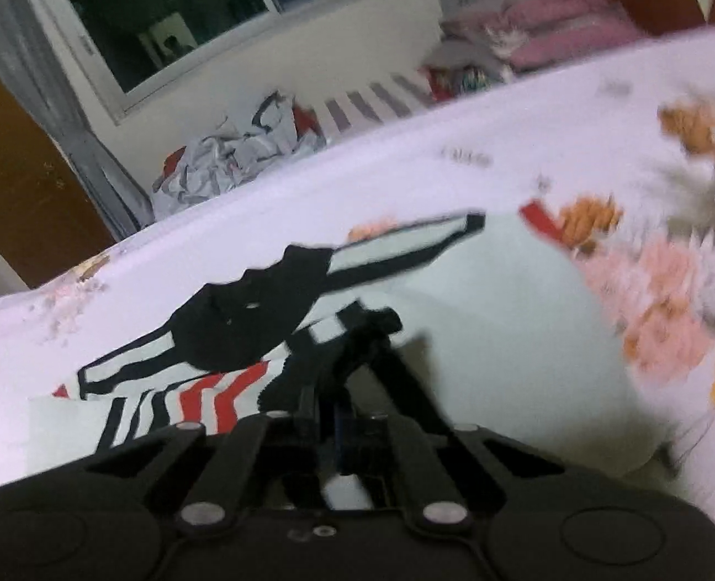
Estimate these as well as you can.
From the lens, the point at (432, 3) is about 57.5 inches away.
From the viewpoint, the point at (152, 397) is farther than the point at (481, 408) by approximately 3.3 inches.
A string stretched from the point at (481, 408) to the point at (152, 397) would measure 9.1 inches.
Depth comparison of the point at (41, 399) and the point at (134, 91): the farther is the point at (134, 91).
